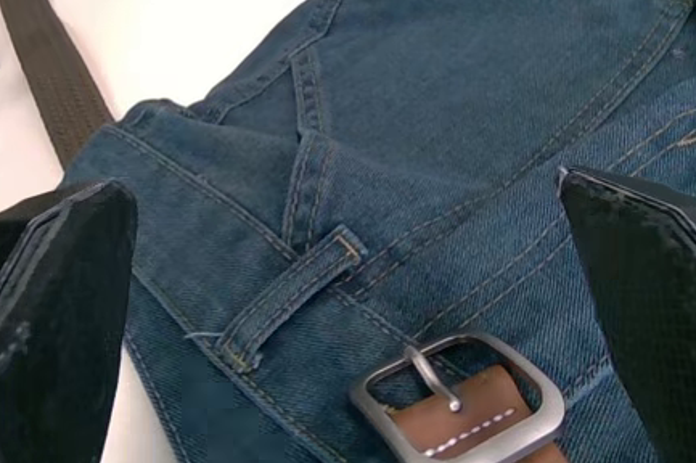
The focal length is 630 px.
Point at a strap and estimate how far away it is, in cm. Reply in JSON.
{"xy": [73, 110], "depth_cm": 30.2}
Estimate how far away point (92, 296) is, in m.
0.078
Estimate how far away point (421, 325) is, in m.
0.174
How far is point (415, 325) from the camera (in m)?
0.174
